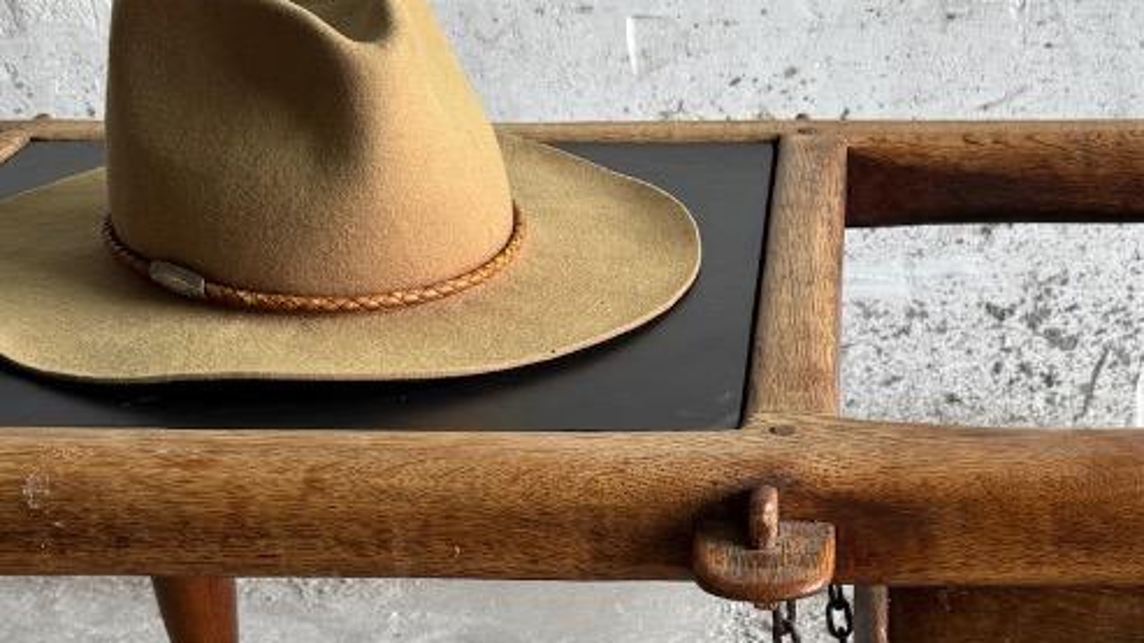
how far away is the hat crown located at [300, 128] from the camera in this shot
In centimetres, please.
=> About 118.5 centimetres.
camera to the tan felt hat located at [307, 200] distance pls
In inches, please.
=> About 46.7 inches.
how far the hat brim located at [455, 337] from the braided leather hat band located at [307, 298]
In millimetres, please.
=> About 69 millimetres.
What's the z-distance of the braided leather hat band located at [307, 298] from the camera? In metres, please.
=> About 1.198 metres.
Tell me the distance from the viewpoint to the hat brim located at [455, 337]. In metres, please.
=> About 1.184 metres.
